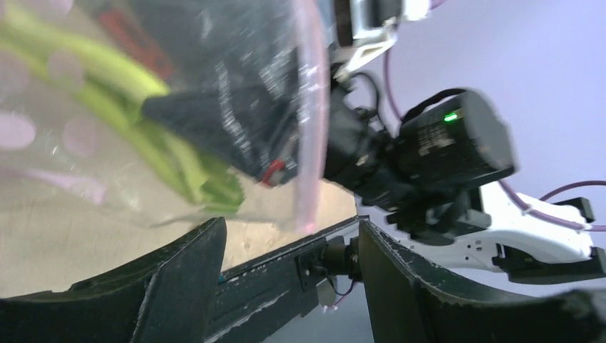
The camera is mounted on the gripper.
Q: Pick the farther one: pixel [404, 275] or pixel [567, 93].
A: pixel [567, 93]
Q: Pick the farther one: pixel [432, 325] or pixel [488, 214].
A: pixel [488, 214]
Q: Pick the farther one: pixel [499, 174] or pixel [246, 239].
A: pixel [246, 239]
